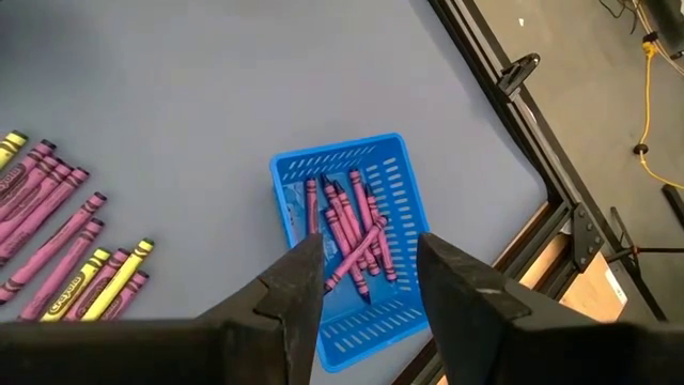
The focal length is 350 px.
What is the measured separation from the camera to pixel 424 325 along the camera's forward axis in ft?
0.86

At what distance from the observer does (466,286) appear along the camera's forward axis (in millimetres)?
74

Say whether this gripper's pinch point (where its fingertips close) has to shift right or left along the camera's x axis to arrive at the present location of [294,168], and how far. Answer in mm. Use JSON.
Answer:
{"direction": "left", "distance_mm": 47}

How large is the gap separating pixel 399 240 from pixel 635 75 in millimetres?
2678

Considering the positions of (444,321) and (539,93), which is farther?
(539,93)

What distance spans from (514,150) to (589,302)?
0.680ft

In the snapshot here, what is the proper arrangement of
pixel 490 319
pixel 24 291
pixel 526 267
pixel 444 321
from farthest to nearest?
1. pixel 526 267
2. pixel 24 291
3. pixel 444 321
4. pixel 490 319

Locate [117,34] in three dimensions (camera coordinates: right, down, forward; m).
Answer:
(-0.170, -0.118, 0.260)

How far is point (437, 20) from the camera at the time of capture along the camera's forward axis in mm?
393

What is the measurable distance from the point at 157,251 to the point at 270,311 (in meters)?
0.23

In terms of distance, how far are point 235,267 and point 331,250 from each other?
0.08 metres

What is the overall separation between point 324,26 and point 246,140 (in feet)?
0.46

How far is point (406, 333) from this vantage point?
0.26 meters

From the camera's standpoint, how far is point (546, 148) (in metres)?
0.41

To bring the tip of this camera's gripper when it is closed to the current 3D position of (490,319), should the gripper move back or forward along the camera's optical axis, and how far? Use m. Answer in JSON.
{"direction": "back", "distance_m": 0.043}

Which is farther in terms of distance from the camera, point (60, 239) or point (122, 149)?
point (122, 149)

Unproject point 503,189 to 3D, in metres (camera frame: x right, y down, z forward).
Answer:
(0.184, -0.001, 0.391)

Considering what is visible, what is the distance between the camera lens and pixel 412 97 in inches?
14.25

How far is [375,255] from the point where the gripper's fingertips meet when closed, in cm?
20.4

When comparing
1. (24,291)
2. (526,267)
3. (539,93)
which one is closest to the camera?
(24,291)

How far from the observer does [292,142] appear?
0.30m

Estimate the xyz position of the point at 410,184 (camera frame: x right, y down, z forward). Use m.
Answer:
(0.056, -0.005, 0.281)

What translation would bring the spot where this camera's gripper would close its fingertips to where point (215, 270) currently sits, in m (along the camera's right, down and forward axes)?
(-0.106, 0.042, 0.153)

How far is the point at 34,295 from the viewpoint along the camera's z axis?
0.22m

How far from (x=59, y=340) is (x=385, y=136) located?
0.836ft

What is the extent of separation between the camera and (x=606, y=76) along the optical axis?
201.9 centimetres

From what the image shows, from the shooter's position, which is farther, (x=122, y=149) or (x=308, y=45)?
(x=308, y=45)
